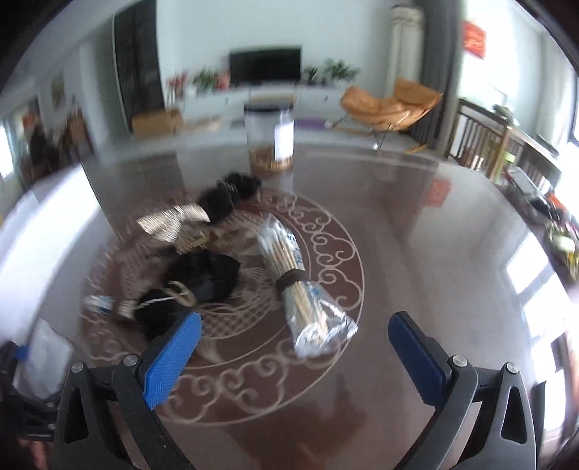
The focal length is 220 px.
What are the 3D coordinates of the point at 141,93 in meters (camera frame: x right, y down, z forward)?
(-2.157, -2.224, 2.037)

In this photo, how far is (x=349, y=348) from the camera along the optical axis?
175 mm

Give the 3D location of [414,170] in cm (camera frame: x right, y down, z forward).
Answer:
(26.4, -17.0, 41.0)

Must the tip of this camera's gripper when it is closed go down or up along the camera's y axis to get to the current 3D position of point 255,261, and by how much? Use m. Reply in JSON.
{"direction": "up", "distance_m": 0.023}

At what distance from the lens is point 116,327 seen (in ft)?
0.567

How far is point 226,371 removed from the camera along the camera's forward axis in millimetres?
159

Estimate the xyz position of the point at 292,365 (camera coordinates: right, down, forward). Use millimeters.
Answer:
(0, 96, 165)

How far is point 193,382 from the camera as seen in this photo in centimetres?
14.9

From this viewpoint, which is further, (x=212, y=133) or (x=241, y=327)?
(x=212, y=133)

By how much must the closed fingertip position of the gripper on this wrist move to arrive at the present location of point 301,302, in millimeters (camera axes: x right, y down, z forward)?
(6, 6, 47)

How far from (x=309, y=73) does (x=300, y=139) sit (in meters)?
1.163

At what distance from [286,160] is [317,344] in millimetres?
318

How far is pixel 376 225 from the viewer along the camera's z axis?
0.927ft

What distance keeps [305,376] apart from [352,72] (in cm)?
296.7

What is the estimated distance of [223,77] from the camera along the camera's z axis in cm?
209.9

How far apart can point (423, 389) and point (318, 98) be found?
2.817 meters

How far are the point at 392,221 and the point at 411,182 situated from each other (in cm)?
15.0

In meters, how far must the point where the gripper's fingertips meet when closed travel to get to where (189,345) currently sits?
0.064

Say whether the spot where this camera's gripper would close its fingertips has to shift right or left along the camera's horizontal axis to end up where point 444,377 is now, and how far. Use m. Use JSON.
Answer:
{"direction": "right", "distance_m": 0.052}

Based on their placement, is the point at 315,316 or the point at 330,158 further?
the point at 330,158

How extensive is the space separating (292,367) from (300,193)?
9.62 inches

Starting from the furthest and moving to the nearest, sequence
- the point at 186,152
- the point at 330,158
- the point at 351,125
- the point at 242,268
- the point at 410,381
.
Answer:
the point at 351,125
the point at 186,152
the point at 330,158
the point at 242,268
the point at 410,381

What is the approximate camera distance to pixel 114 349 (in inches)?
6.12

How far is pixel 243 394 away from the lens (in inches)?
5.76

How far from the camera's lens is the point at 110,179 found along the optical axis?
418 millimetres

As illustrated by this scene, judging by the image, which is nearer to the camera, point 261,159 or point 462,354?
point 462,354

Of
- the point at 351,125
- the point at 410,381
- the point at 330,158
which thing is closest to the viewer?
the point at 410,381
